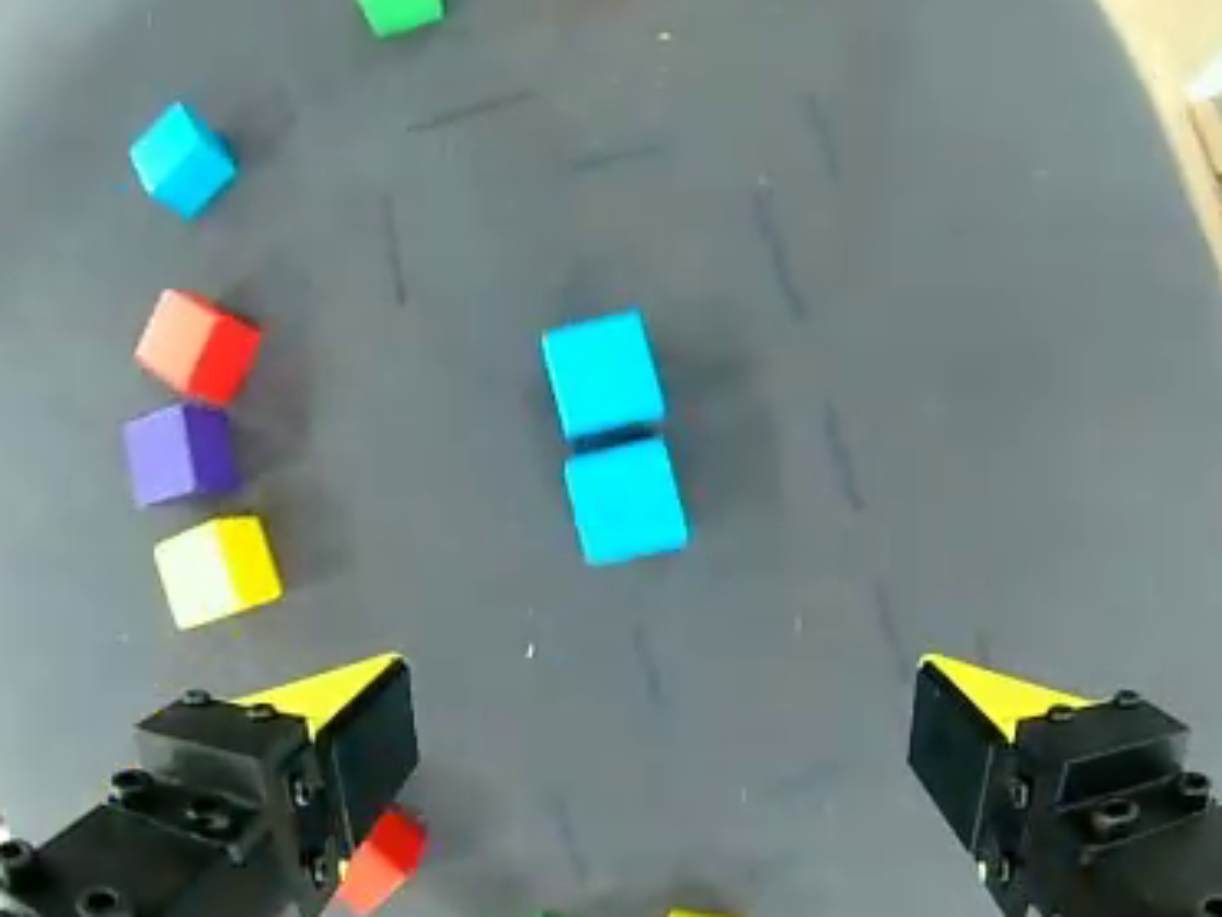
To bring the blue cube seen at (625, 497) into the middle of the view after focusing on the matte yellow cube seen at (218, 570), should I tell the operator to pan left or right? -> right
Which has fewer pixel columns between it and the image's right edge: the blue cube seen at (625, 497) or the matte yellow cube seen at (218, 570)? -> the blue cube
